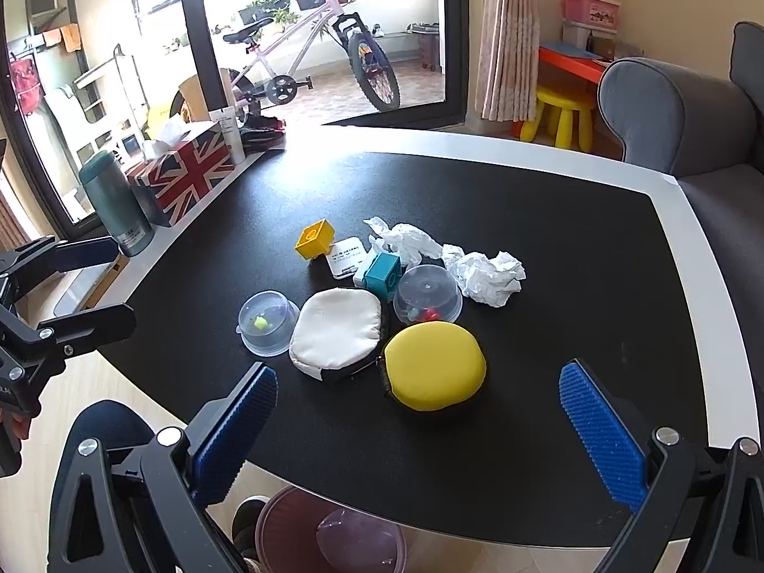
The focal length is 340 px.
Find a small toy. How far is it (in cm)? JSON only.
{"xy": [316, 239], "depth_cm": 32.4}
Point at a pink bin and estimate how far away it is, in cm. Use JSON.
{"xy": [583, 7], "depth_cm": 98.3}
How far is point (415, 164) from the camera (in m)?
0.475
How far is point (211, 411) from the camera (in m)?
0.078
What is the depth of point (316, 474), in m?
0.201
